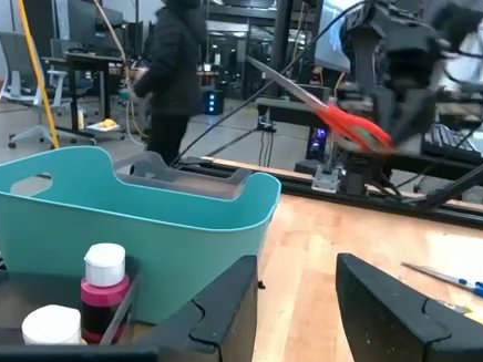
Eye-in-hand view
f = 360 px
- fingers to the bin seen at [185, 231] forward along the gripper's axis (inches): 6.1
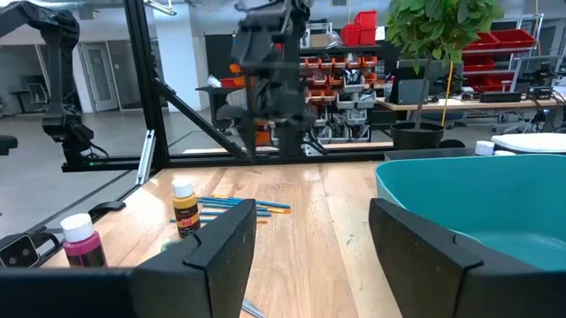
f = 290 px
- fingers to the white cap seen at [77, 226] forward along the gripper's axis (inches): 4.9
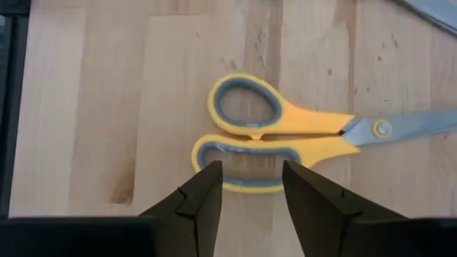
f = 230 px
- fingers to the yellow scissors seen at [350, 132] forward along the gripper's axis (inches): 1.3
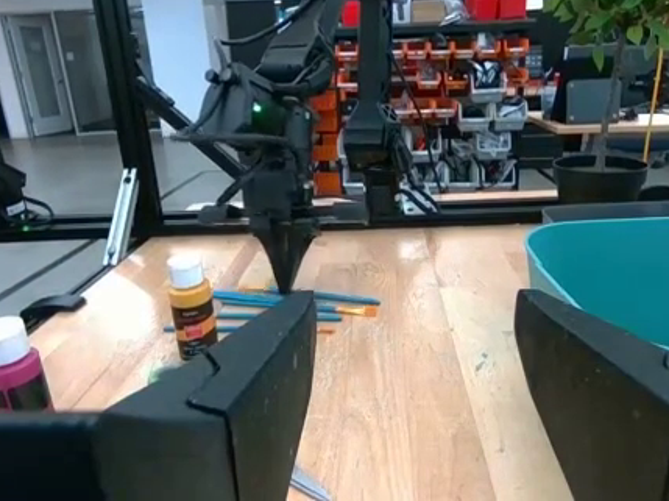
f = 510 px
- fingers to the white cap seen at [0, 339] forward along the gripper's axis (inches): 4.9
